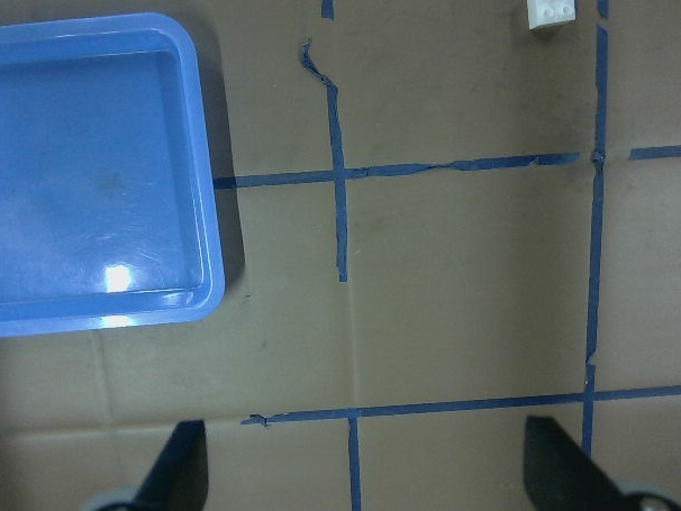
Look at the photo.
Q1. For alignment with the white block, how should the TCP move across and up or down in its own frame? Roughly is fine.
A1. Right by 171 mm, up by 223 mm.

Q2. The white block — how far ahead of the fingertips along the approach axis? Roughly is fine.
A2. 291 mm.

